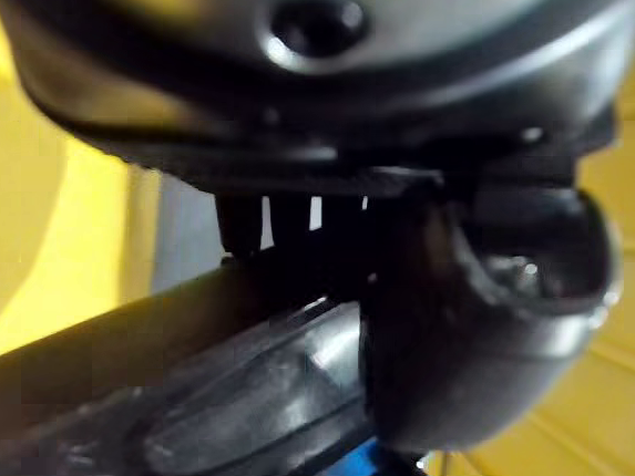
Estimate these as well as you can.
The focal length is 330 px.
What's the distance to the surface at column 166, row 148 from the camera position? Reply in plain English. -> The depth at the surface at column 166, row 148 is 5.4cm.
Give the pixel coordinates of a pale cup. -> No pale cup in view, so I can't say.
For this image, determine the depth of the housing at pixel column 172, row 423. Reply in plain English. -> The housing at pixel column 172, row 423 is at a depth of 6.6cm.
